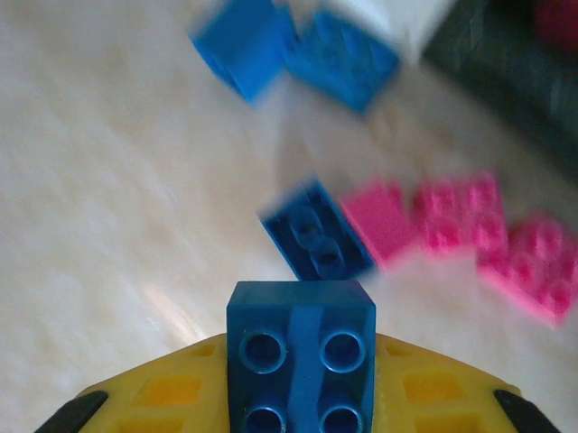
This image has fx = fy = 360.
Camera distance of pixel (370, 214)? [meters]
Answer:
approximately 0.143 m
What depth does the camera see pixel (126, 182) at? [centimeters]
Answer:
approximately 19.9 cm
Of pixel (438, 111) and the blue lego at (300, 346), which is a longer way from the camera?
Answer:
pixel (438, 111)
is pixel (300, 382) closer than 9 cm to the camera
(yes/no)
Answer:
yes
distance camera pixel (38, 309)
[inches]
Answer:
approximately 7.9 in
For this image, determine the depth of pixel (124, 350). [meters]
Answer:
approximately 0.188 m
